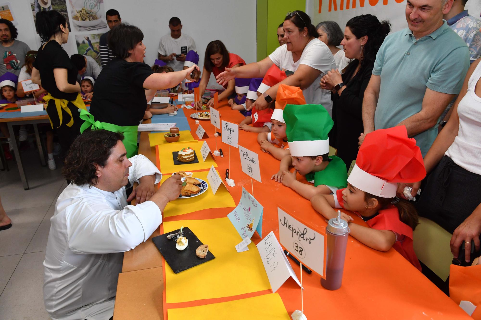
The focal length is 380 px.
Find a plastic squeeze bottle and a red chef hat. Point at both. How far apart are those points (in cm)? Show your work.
Plastic squeeze bottle: pixel (335, 252), depth ≈ 104.7 cm
Red chef hat: pixel (386, 162), depth ≈ 123.7 cm
Offset across the image ≈ 33.0 cm
Depth offset = 123.7 - 104.7 = 19.0 cm
Straight-line distance = √(offset across the image² + depth offset²) = √(33.0² + 19.0²) = 38.1 cm
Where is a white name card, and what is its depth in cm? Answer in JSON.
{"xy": [303, 242], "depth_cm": 101.6}
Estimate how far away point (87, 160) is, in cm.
138.3
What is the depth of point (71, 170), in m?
1.381
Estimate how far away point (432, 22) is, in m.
1.563
